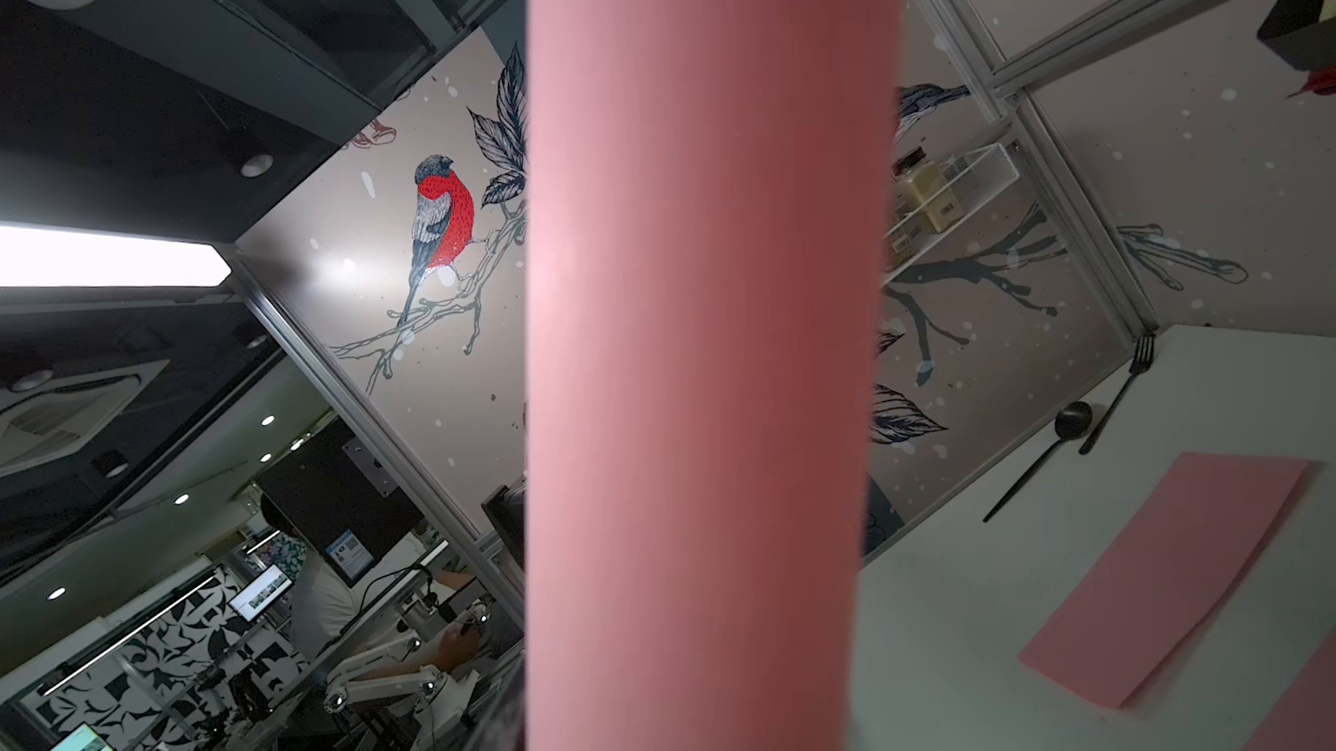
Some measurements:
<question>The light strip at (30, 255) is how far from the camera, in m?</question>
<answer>0.489</answer>
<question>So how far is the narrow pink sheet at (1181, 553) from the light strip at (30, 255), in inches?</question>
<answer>44.3</answer>
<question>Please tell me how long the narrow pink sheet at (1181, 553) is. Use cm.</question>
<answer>30.3</answer>
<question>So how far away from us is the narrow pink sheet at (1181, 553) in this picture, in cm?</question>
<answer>51.4</answer>
